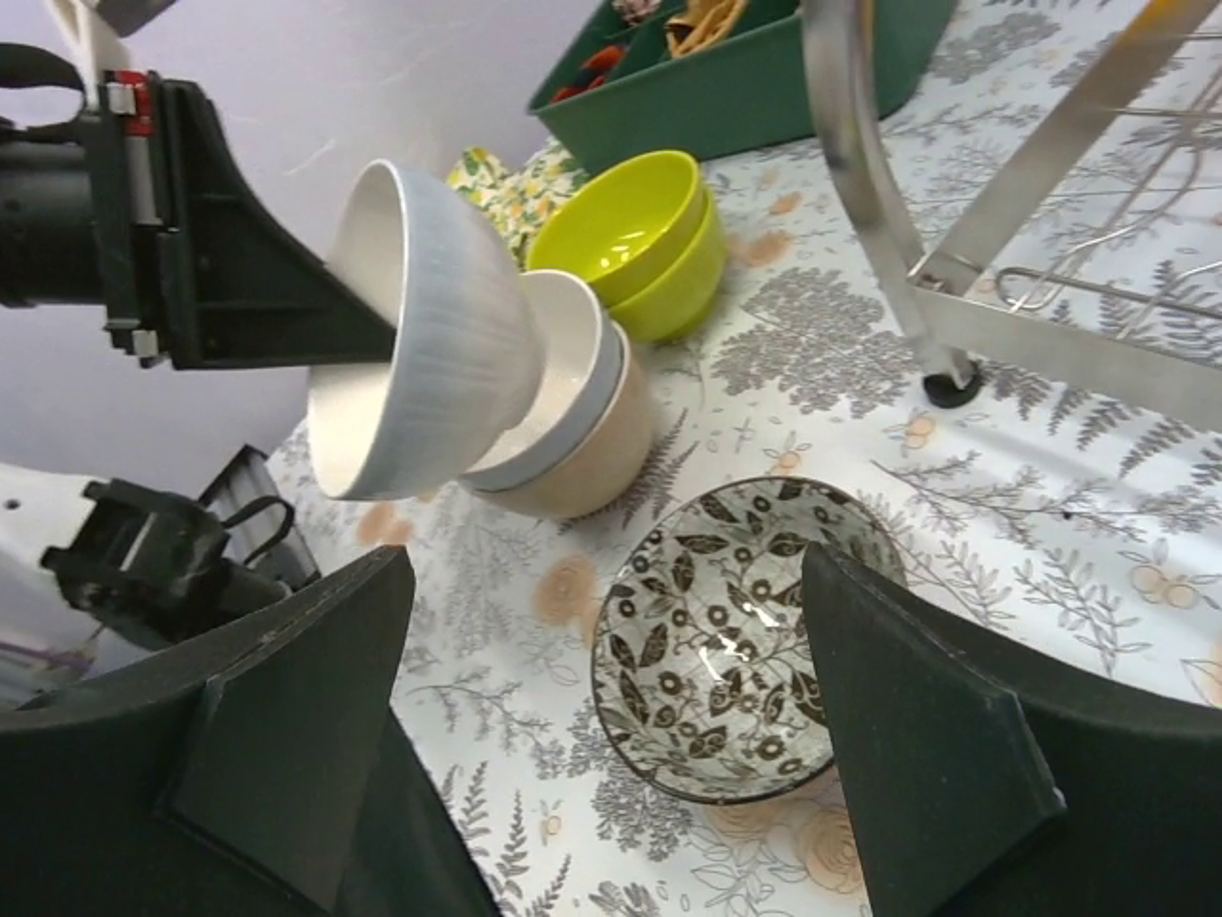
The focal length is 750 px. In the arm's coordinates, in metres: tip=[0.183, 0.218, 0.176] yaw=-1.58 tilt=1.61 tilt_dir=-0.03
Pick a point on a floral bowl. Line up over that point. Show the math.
Floral bowl: at (707, 688)
Spot straight below the gripper: (887, 797)
Gap right in the image ≈ -0.055 m
Gap up in the image ≈ 0.047 m
Image right, in the arm's axes = (cos(yaw), sin(yaw)) = (cos(-1.58), sin(-1.58)) = (-0.009, -1.000)
Image up, in the arm's axes = (-sin(yaw), cos(yaw)) = (1.000, -0.009)
Move = gap right × image right + gap up × image up = -0.055 × (-0.009, -1.000) + 0.047 × (1.000, -0.009) = (0.047, 0.055) m
Goal = tip + move = (0.183, 0.218) + (0.047, 0.055) = (0.230, 0.273) m
Length of the move = √(0.047² + 0.055²) = 0.072 m
Lined up already (within 0.02 m)? 0.072 ≥ 0.02, so no
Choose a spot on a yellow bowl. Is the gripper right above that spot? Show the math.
Yellow bowl: at (621, 230)
Spot straight below the gripper: (887, 797)
Gap right in the image ≈ -0.066 m
Gap up in the image ≈ 0.340 m
Image right, in the arm's axes = (cos(yaw), sin(yaw)) = (cos(-1.58), sin(-1.58)) = (-0.009, -1.000)
Image up, in the arm's axes = (-sin(yaw), cos(yaw)) = (1.000, -0.009)
Move = gap right × image right + gap up × image up = -0.066 × (-0.009, -1.000) + 0.340 × (1.000, -0.009) = (0.341, 0.063) m
Goal = tip + move = (0.183, 0.218) + (0.341, 0.063) = (0.524, 0.281) m
Length of the move = √(0.341² + 0.063²) = 0.347 m
Lined up (within 0.02 m)? 0.347 ≥ 0.02, so no
